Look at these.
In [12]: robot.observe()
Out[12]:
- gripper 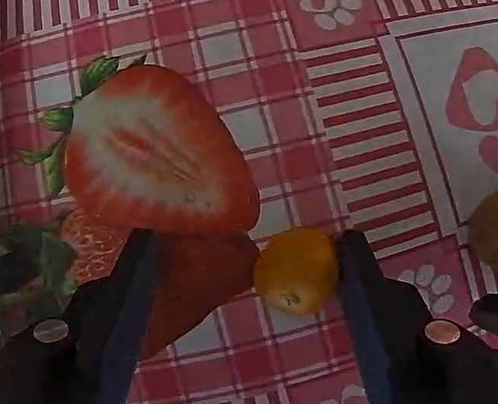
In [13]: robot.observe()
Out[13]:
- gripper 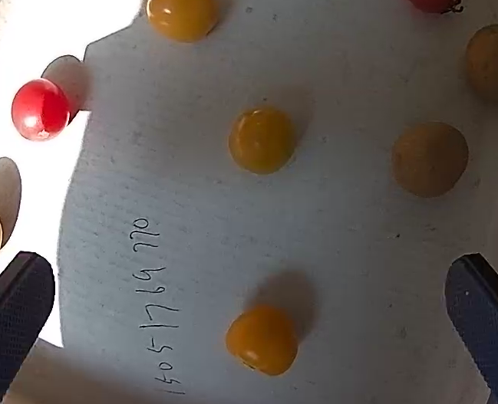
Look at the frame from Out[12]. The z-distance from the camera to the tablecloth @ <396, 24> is 13.7 cm.
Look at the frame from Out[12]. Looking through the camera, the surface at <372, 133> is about 13.3 cm away.
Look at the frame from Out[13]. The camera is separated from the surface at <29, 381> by 15.8 cm.
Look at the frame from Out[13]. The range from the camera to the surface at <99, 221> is 16.1 cm.
